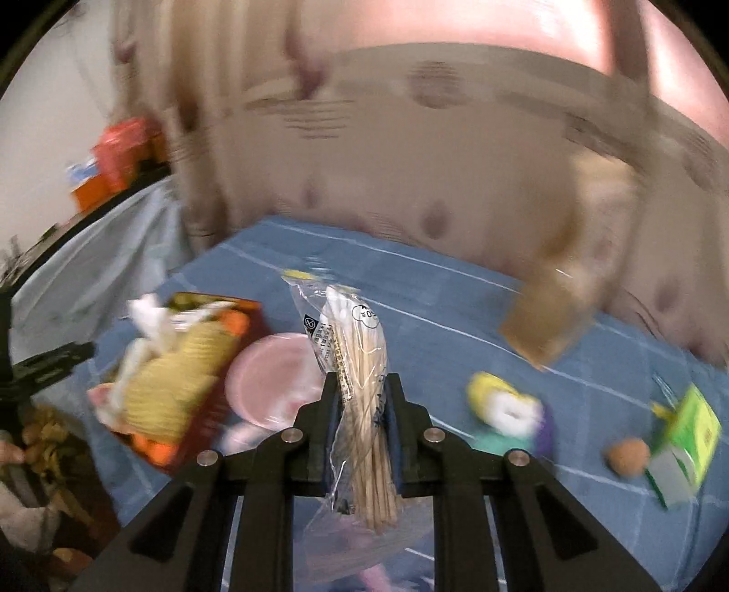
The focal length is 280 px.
Find the depth of the pink mug at (274, 378). Measure in m. No need to be exact. Answer in a sentence. Answer: In camera coordinates, the pink mug at (274, 378) has a depth of 0.25 m.
From the camera, how far is the point at (383, 294)? Measure in m. No need to be exact. Answer in a sentence. Answer: The estimated depth of the point at (383, 294) from the camera is 0.40 m.
Which is the more faraway one, the blue-checked counter at (456, 292) or the point at (511, 310)? Answer in a sentence. Answer: When the blue-checked counter at (456, 292) and the point at (511, 310) are compared by camera distance, the farther is the blue-checked counter at (456, 292).
Does the point at (432, 457) lie farther from the camera than the point at (438, 230)? Answer: nope
what is distance of the point at (485, 378) to the camera
Measure in m. No need to be exact. Answer in a sentence. Answer: In camera coordinates, the point at (485, 378) has a depth of 0.27 m.
Roughly how far is the pink mug at (274, 378) from the blue-checked counter at (456, 292) in the actual scene? Measure in m. No need to be exact. Answer in a sentence. Answer: As the crow flies, the pink mug at (274, 378) to the blue-checked counter at (456, 292) is 0.28 m.
Let me know the depth of the point at (224, 202). Measure in m. No need to be exact. Answer in a sentence. Answer: The point at (224, 202) appears at a camera distance of 0.64 m.
What's the camera depth reading for the point at (429, 378)? Measure in m. No need to be exact. Answer in a sentence. Answer: In camera coordinates, the point at (429, 378) has a depth of 0.29 m.
